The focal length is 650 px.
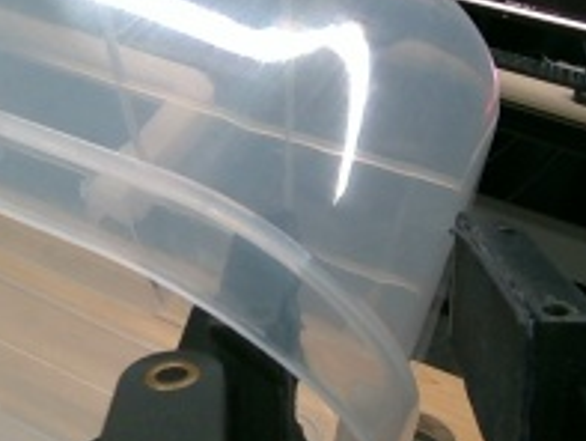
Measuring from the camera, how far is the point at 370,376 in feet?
0.255

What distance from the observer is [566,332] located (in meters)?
0.070

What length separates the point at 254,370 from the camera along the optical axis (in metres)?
0.076

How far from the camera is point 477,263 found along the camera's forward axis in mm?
86

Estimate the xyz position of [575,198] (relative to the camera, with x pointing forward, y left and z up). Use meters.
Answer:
(1.913, -0.853, 0.068)

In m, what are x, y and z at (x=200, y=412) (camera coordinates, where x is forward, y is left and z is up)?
(0.064, 0.009, -0.019)

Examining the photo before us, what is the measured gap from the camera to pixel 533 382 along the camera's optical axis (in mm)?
71

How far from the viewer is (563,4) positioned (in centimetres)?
153.5

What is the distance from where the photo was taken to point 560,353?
70 millimetres

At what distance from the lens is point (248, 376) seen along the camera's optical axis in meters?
0.076

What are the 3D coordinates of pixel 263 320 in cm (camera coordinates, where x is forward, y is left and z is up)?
(7.3, 0.3, -1.1)

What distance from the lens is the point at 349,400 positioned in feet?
0.248
